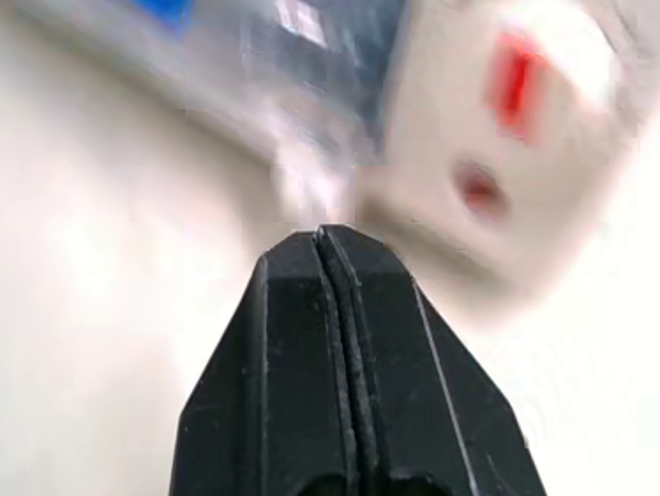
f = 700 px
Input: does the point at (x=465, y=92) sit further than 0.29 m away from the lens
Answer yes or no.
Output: no
